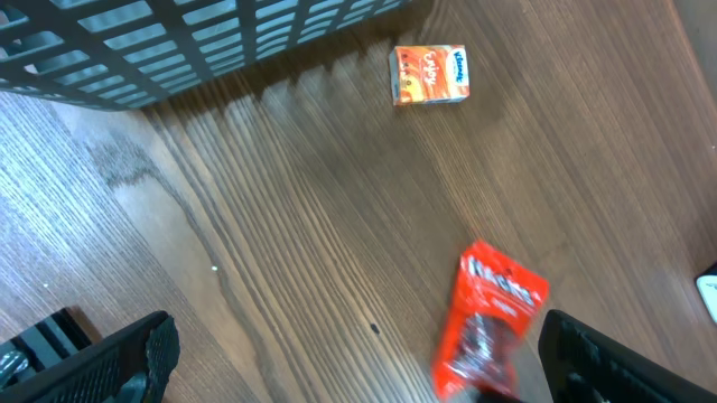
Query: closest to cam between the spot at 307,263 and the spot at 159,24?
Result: The spot at 159,24
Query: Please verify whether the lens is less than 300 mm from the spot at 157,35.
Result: Yes
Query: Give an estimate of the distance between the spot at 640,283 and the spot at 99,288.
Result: About 585 mm
